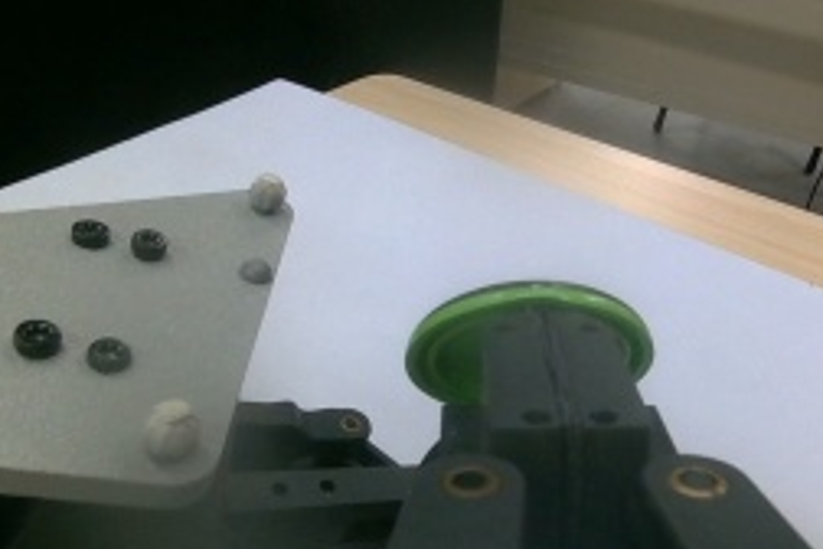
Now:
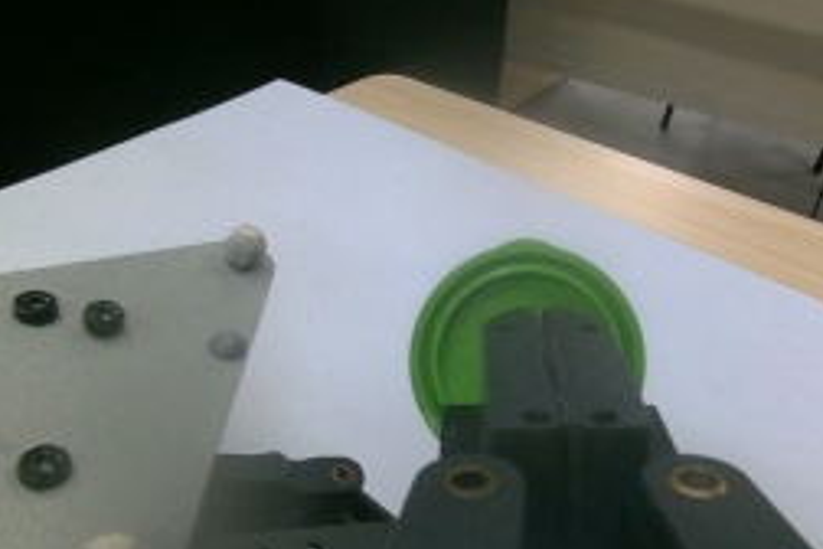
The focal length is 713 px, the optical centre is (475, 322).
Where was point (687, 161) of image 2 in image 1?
[681, 159]
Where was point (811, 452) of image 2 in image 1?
[801, 424]
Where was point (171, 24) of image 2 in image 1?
[171, 27]
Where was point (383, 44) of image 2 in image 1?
[379, 47]
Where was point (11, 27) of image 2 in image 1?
[14, 31]
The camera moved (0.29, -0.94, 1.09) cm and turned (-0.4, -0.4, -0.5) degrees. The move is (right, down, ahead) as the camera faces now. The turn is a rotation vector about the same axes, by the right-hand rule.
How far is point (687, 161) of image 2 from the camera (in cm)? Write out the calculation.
Match in image 1: (681, 159)
Lens distortion: small
Without the rotation = (681, 159) rotated by (0.4, 0.4, 0.5) degrees = (688, 155)
Shift in y = 155 − 161 = -6 px, too small to triangulate
Estimated depth ≈ 155.2 cm
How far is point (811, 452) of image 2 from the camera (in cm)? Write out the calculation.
Match in image 1: (801, 424)
Lens distortion: small
Without the rotation = (801, 424) rotated by (0.4, 0.4, 0.5) degrees = (806, 422)
Shift in y = 422 − 452 = -30 px
Pixels from centre = 422 − 322 = 100 px
Depth = (focal length × move down − pixels from centre × move ahead) / shift = (713 × (-0.94) − 100 × 1.09) / (-30) = (-670.22 − 109) / (-30) = -779.22 / (-30) = 26.0 cm
